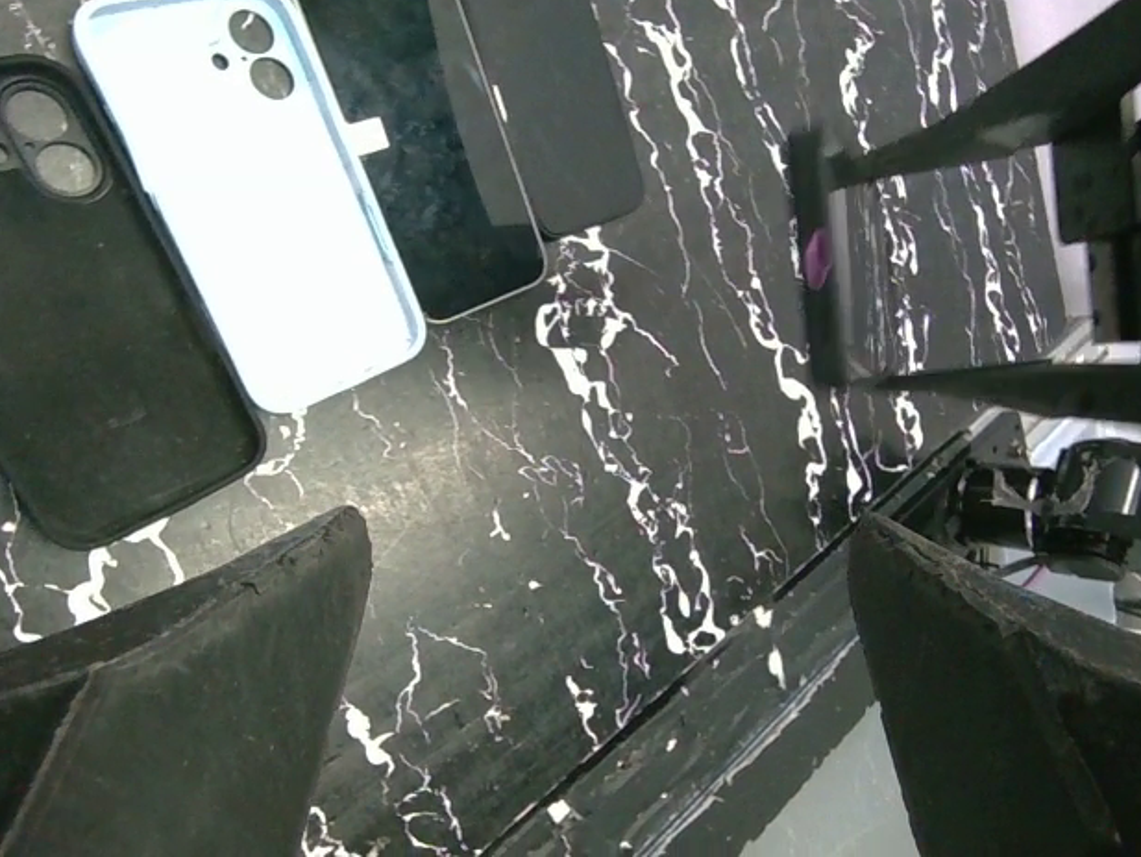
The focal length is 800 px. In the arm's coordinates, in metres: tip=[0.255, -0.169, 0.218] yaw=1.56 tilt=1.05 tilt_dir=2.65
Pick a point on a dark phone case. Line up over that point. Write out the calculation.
Dark phone case: at (30, 278)
Spot straight below the gripper: (277, 464)
Offset right in the image ~ -0.079 m
Offset up in the image ~ 0.062 m
Image right, in the arm's axes = (cos(yaw), sin(yaw)) = (cos(1.56), sin(1.56)) = (0.011, 1.000)
Image up, in the arm's axes = (-sin(yaw), cos(yaw)) = (-1.000, 0.011)
Move = offset right * image right + offset up * image up = -0.079 * (0.011, 1.000) + 0.062 * (-1.000, 0.011) = (-0.063, -0.078) m
New position = tip + move = (0.255, -0.169) + (-0.063, -0.078) = (0.192, -0.247) m
Length of the move = sqrt((-0.063)**2 + (-0.078)**2) = 0.100 m
Lined up already (within 0.02 m)? 0.100 >= 0.02, so no
